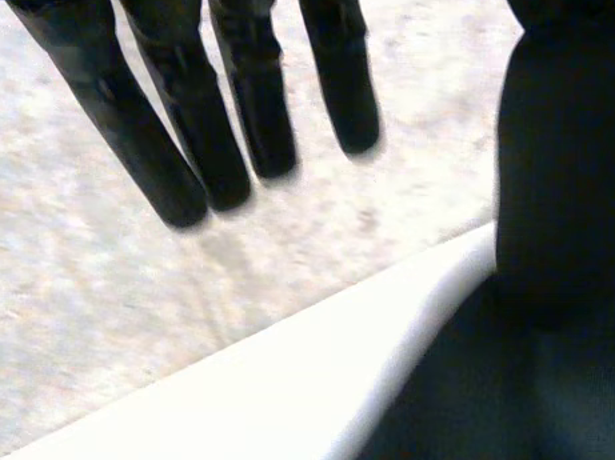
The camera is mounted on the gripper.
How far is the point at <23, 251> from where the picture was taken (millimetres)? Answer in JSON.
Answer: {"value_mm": 491}
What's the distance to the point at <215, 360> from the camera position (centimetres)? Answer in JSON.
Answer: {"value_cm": 55.9}
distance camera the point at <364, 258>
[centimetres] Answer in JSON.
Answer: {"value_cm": 64.7}
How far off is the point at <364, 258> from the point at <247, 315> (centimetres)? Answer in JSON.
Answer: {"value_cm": 16.2}
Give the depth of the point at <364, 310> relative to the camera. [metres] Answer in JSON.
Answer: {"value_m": 0.580}
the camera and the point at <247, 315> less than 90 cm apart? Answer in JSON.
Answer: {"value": true}
